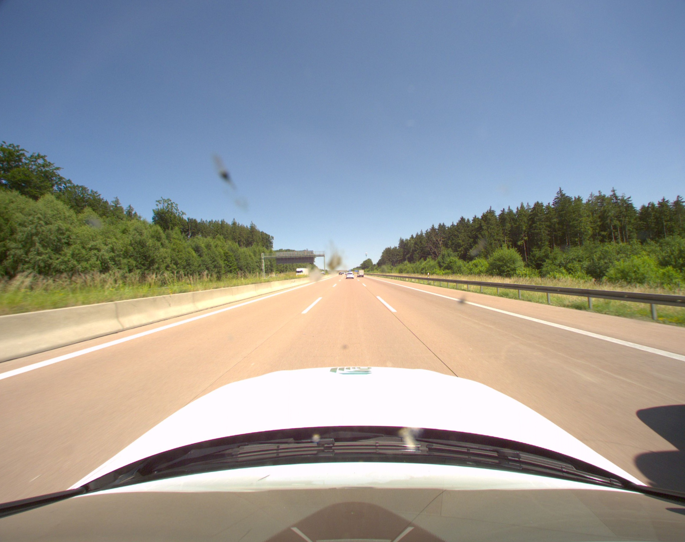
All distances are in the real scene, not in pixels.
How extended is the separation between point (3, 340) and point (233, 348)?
4.18 m

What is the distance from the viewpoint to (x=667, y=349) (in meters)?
4.70

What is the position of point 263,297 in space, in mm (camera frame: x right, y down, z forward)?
(-5433, 1765, 16695)

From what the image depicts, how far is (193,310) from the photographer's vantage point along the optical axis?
410 inches

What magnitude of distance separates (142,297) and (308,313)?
5464mm

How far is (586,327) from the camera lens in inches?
256

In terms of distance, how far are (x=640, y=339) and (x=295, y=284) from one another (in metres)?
27.6

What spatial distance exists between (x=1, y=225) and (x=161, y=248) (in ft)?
73.2

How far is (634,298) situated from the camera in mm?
8119

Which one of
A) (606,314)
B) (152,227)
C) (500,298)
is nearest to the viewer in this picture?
(606,314)

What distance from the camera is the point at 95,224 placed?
1692 inches

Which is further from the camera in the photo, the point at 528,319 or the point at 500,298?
the point at 500,298

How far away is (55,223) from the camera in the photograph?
32.2m

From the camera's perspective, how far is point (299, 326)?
7337 mm

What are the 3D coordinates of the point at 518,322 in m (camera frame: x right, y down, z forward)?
(4.94, 1.50, 7.40)

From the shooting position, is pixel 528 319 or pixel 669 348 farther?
pixel 528 319

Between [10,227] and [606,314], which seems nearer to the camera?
[606,314]

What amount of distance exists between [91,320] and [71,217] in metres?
49.2

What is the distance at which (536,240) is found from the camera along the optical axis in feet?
259

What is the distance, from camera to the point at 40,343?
5.30 meters

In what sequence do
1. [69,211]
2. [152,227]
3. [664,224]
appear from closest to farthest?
[69,211] → [152,227] → [664,224]

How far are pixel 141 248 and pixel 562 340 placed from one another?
58.4 meters

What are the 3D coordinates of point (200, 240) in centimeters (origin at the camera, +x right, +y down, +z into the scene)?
(-3995, -763, 6977)
